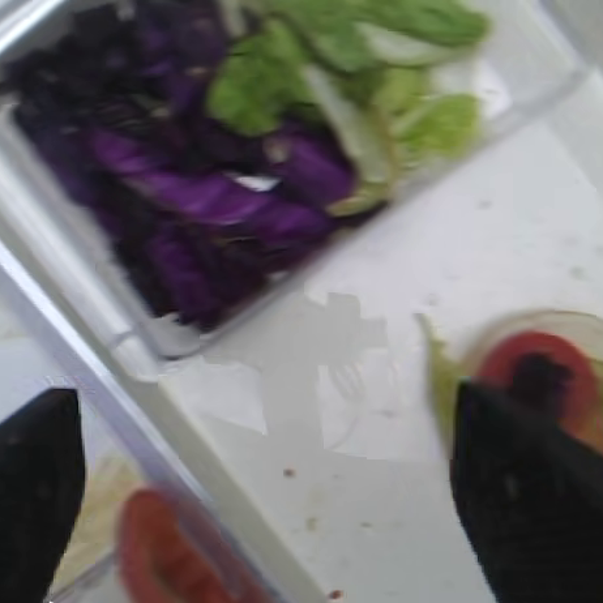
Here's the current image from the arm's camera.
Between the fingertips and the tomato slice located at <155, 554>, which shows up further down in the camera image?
the tomato slice located at <155, 554>
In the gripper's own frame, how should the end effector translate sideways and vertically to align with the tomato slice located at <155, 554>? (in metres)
0.041 m left, then 0.114 m down
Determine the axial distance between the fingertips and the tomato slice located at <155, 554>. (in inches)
3.4 in
